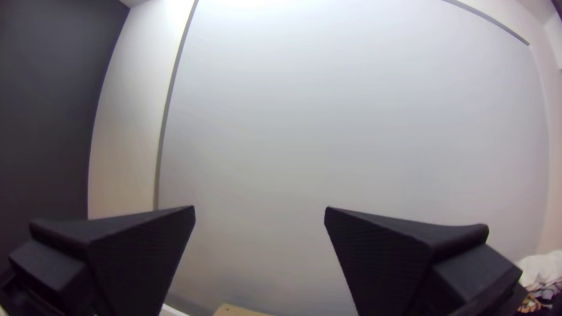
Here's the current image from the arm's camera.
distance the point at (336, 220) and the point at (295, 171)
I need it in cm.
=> 56.1cm
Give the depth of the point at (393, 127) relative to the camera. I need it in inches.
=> 24.1in
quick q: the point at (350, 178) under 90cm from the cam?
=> yes
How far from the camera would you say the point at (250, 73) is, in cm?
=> 70.7cm
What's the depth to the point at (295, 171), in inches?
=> 26.0in
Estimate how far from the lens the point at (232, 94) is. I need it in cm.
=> 71.5cm
